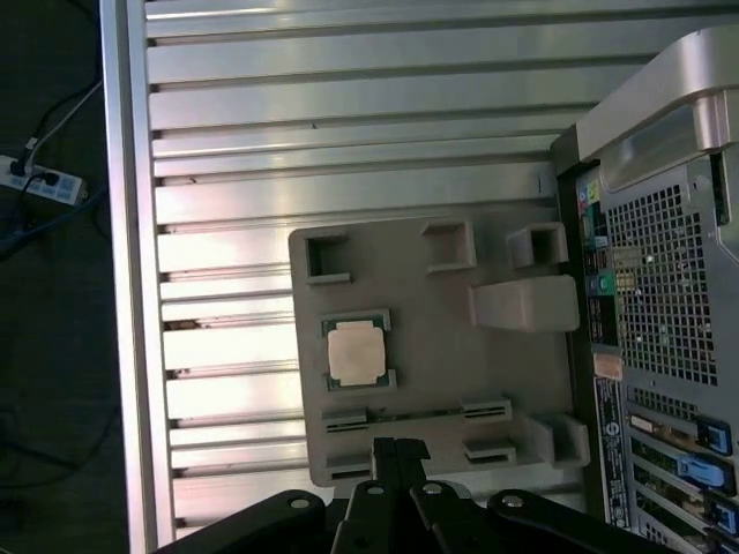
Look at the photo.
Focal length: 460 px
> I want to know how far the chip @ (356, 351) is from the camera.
The depth is 35.2 centimetres.
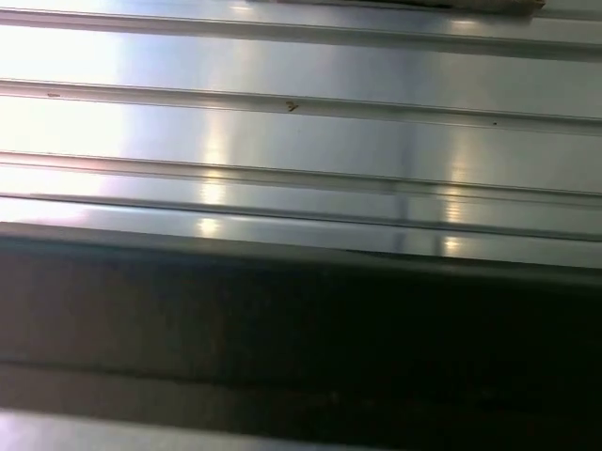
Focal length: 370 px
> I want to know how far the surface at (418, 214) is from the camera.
The depth is 21.2 centimetres.
